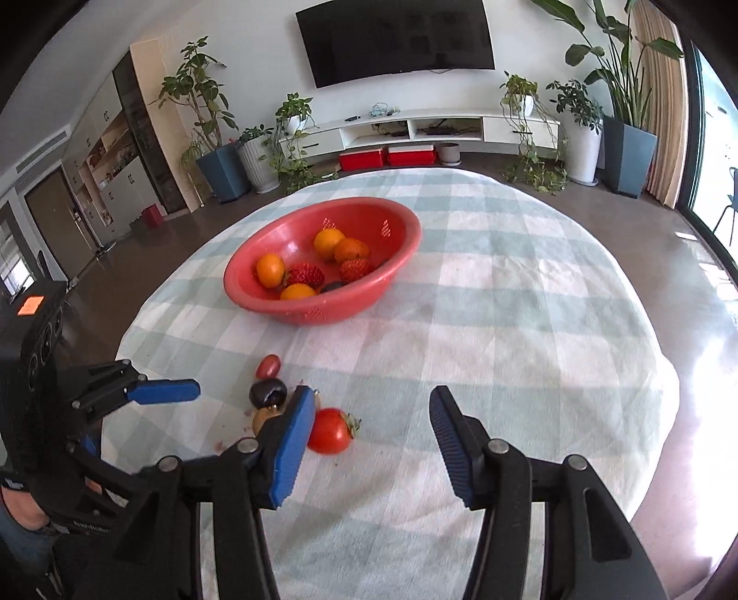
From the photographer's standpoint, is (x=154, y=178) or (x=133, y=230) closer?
(x=154, y=178)

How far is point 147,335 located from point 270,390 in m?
0.27

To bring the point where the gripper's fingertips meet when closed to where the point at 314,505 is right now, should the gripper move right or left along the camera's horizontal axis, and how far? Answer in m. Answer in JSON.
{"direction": "left", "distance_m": 0.037}

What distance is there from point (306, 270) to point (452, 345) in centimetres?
16.0

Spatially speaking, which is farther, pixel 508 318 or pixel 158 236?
pixel 158 236

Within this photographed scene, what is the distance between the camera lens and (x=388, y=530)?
0.439 feet

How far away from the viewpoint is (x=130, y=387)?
0.483 feet

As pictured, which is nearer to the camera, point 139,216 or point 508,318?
point 508,318

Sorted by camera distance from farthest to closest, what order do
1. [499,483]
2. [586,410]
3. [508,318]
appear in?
1. [508,318]
2. [586,410]
3. [499,483]

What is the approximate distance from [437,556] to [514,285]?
0.778 feet

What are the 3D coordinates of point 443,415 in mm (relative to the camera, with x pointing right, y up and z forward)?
(28, -36, 101)

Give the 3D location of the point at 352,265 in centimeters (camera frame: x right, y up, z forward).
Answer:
(-1.7, 5.2, 26.2)

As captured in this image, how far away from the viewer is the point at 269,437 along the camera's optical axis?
80 millimetres

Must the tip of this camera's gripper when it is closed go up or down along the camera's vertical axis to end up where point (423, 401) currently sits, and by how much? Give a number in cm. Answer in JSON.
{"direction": "down", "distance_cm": 2.0}

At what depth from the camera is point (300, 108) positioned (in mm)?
1658

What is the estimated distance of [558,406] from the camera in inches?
6.29

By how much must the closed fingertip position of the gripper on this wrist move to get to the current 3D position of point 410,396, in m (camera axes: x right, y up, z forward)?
(0.028, -0.018, 0.067)

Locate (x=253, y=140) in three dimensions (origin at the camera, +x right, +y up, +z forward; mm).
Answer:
(-916, 1426, 1766)

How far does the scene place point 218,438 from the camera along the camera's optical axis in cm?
19.6

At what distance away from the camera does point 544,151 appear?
4.644 feet

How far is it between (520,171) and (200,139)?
9.330ft

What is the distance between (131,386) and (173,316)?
209 millimetres

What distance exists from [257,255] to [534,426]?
31.0cm

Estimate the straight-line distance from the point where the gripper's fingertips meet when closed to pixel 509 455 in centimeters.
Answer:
7.2

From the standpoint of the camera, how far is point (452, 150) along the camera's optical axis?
1690mm

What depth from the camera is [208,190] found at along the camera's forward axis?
2.50m

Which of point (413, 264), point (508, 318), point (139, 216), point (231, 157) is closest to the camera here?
point (508, 318)
